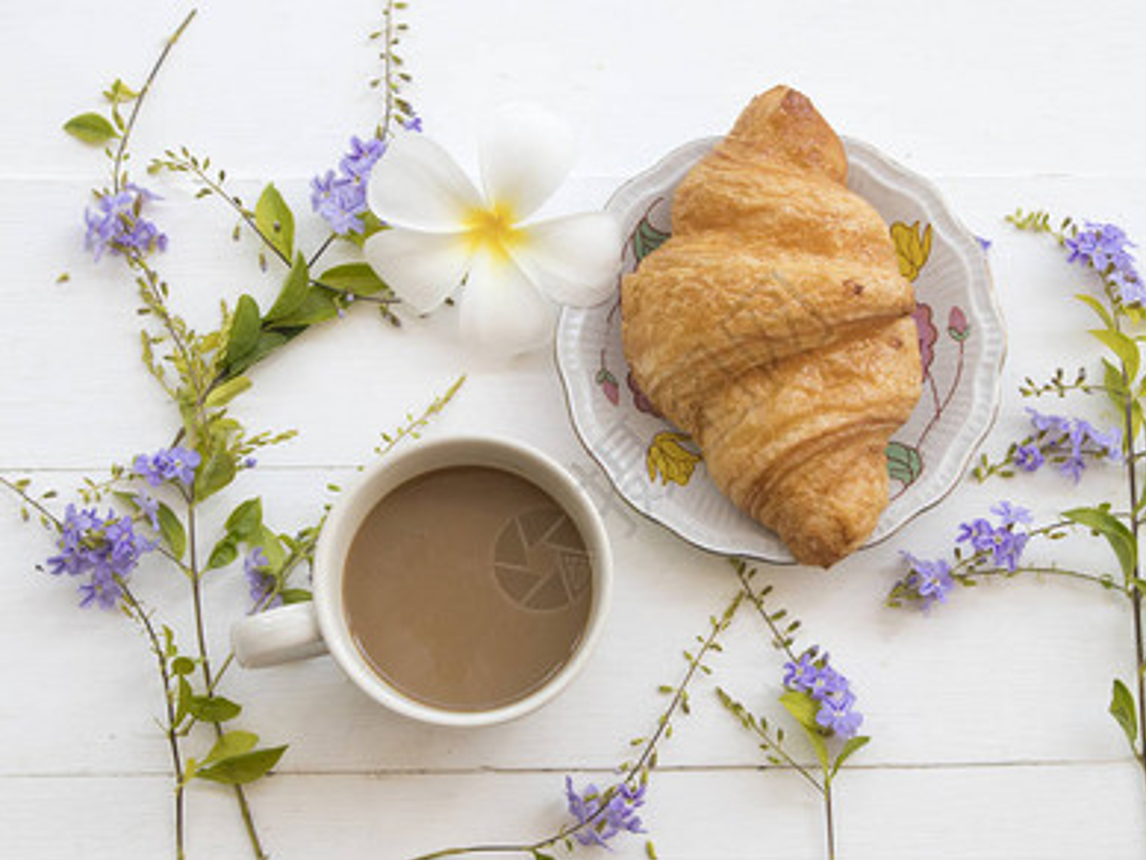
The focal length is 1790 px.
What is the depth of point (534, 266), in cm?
58.8
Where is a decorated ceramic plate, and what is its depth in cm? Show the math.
Position in the image: (911, 452)
Opposite edges: (575, 416), (994, 310)
Size in the image = sqrt((994 - 575)^2 + (416 - 310)^2) = 432 px
Actual size: about 14.2 cm
Distance from the camera = focal length * actual size / size in the image = 1790 * 14.2 / 432 = 58.8 cm
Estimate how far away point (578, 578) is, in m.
0.54
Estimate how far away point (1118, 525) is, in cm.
58.9
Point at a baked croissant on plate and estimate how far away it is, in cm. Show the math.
Position in the image: (782, 328)
Opposite edges: (746, 110), (817, 564)
Size in the image = sqrt((817 - 746)^2 + (564 - 110)^2) = 460 px
Actual size: about 14.5 cm
Distance from the camera = focal length * actual size / size in the image = 1790 * 14.5 / 460 = 56.4 cm
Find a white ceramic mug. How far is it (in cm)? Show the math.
Position in the image: (337, 543)
Opposite edges: (237, 655), (590, 505)
Size in the image = sqrt((590 - 237)^2 + (655 - 505)^2) = 384 px
Actual size: about 11.1 cm
Distance from the camera = focal length * actual size / size in the image = 1790 * 11.1 / 384 = 51.7 cm
